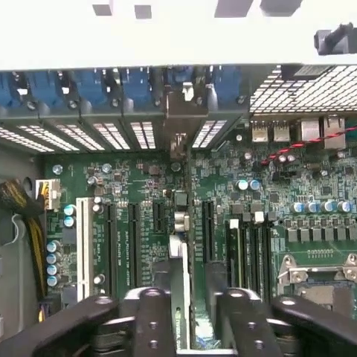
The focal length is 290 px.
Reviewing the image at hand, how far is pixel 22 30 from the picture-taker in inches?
3.91

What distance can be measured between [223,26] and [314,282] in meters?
0.221

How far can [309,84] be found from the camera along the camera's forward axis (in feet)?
0.537

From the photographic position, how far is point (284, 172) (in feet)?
0.791

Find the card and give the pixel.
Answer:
(184, 274)

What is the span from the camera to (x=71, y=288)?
235mm

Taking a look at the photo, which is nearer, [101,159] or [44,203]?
[44,203]

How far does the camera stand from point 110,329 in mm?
92

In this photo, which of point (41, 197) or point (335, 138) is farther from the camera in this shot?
point (335, 138)

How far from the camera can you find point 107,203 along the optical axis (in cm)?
24.1

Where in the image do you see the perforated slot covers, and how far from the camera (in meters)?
[62,138], 0.185 meters

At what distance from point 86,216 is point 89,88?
0.417ft

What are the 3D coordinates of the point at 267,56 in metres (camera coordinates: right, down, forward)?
(0.031, -0.043, 0.104)

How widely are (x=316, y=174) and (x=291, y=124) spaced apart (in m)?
0.049

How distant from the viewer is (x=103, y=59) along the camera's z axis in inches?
3.95

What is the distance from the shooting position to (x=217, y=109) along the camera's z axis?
142mm

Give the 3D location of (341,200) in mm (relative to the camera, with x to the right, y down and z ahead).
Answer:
(140, 19, 253)

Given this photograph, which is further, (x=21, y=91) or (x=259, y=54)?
(x=21, y=91)

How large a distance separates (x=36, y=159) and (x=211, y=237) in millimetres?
160
